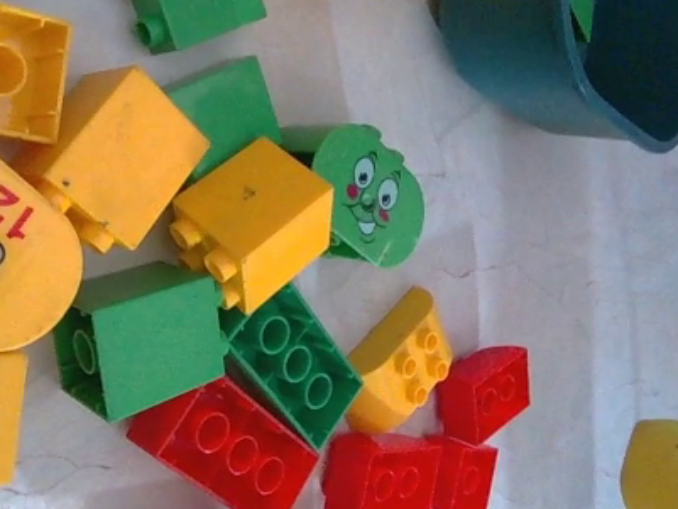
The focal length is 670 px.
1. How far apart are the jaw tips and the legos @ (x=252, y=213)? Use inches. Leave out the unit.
4.3
